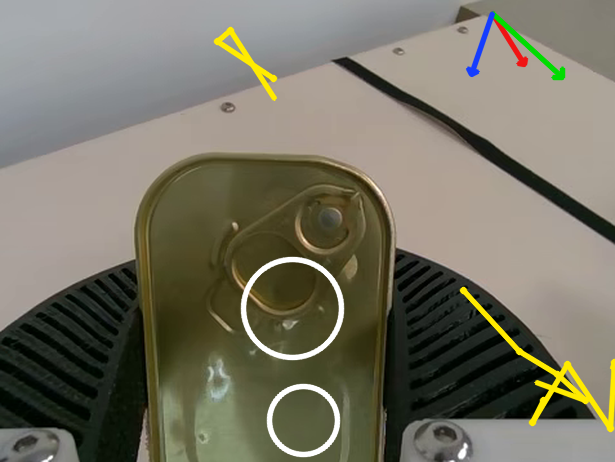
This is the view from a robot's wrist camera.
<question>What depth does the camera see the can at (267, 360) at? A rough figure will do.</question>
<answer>Around 11 cm</answer>
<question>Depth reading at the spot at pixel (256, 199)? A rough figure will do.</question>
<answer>Around 10 cm</answer>
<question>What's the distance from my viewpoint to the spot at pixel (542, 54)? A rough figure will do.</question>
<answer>Around 66 cm</answer>
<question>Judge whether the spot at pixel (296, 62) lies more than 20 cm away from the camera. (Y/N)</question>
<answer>Y</answer>
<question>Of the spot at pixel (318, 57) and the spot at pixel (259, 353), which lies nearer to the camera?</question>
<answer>The spot at pixel (259, 353)</answer>
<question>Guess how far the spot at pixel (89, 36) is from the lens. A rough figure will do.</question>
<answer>Around 42 cm</answer>
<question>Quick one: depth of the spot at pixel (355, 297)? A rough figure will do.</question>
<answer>Around 11 cm</answer>
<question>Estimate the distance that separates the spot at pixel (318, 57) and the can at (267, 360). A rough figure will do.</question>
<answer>Around 55 cm</answer>
